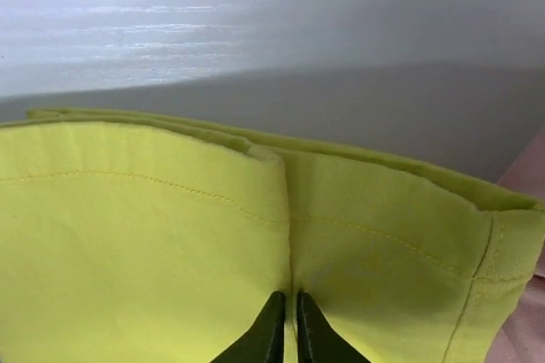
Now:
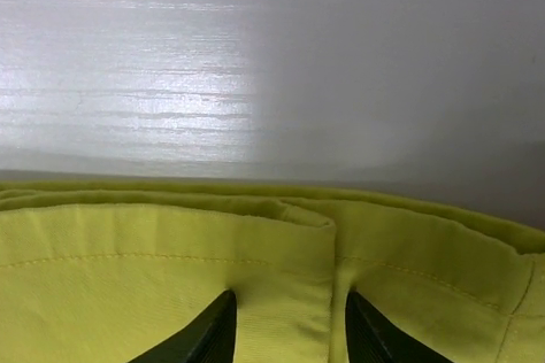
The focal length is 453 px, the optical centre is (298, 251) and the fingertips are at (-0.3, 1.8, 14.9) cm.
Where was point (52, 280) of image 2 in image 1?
[82, 194]
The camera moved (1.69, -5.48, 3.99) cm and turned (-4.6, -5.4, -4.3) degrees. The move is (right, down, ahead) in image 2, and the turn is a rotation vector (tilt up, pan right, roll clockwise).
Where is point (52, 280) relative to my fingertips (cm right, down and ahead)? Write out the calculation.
Same point in image 1: (82, 194)
Lens distortion: small
Without the rotation = (82, 194) rotated by (4.6, 5.4, 4.3) degrees = (136, 145)
Disparity in y = 145 - 280 = -135 px
Pixels from centre = 145 - 251 = -106 px
Depth = (focal length * move down - pixels from centre * move ahead) / disparity = (453 * (-5.48) - (-106) * 3.99) / (-135) = (-2482.44 - (-422.94)) / (-135) = -2059.5 / (-135) = 15.3 cm
Right of the camera = (x - centre x) * depth / focal length = (52 - 298) * 15.3 / 453 = -8.3 cm
Down from the camera = (y - centre y) * depth / focal length = (280 - 251) * 15.3 / 453 = 1.0 cm
Offset = (right, down, depth) - fingertips = (-8.3, 1.0, 15.3) - (-0.3, 1.8, 14.9) = (-8.0, -0.8, 0.4) cm
Would the fingertips close on that exact spot? no
